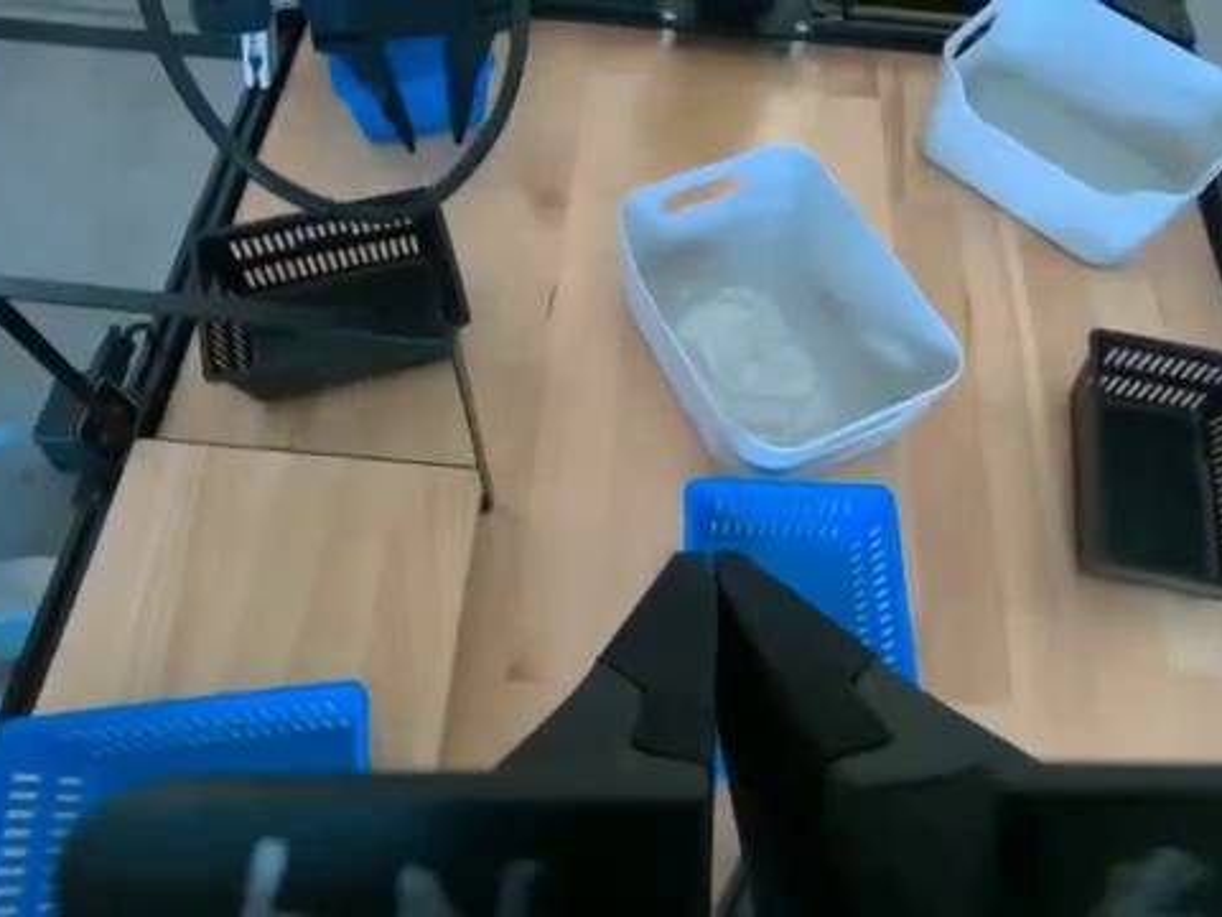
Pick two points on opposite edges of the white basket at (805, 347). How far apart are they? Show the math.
Physical size ≈ 15.6 cm
Edges: (664, 373), (882, 245)
Size in pixels = √((882 - 664)² + (373 - 245)²) = 253 px
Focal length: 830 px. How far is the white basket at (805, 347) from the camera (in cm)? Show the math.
Distance = focal length × physical size / size in pixels = 830 × 15.6 / 253 = 51.2 cm
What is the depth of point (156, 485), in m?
0.43
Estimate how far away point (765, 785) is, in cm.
7.3
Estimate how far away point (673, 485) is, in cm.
50.0
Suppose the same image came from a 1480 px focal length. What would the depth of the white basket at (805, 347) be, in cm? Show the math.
Distance = focal length × physical size / size in pixels = 1480 × 15.6 / 253 = 91.3 cm
